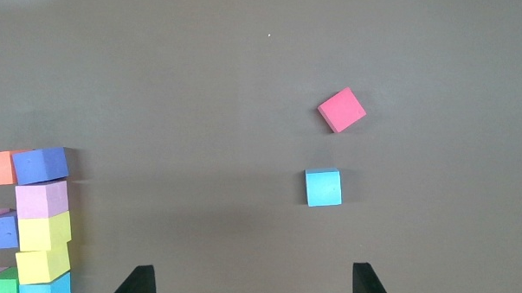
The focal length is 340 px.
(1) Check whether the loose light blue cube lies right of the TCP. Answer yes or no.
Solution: yes
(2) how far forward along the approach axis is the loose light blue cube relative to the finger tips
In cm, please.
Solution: 42.8
